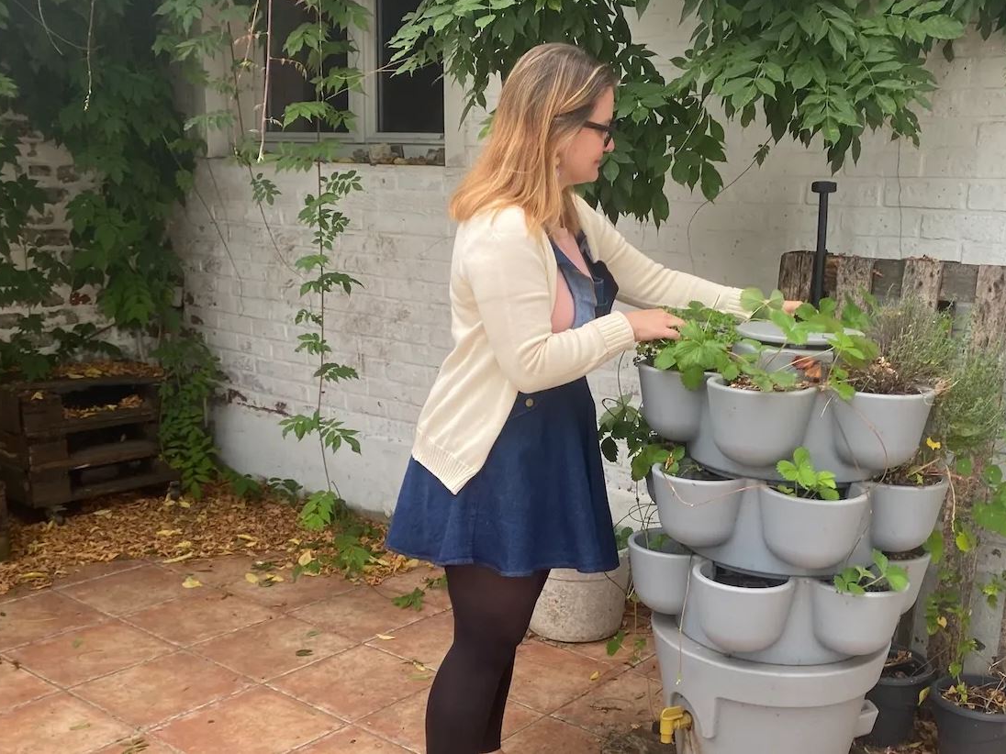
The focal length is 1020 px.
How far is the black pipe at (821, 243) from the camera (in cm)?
266.0
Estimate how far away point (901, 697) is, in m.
2.697
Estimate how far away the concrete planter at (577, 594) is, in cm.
327.1
